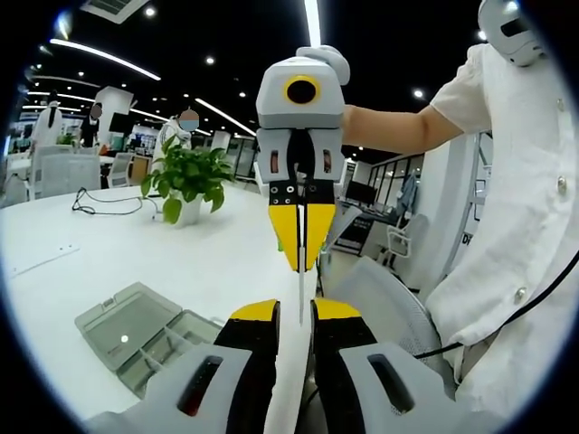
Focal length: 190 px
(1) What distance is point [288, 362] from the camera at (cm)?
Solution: 22.4 cm
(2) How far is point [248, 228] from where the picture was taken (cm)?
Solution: 78.2 cm
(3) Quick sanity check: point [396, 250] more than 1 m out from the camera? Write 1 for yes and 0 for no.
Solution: 1
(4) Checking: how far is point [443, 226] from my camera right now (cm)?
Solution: 160.9 cm
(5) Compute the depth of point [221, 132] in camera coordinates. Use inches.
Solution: 186.7 in
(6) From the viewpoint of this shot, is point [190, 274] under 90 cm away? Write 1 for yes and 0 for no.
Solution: 1
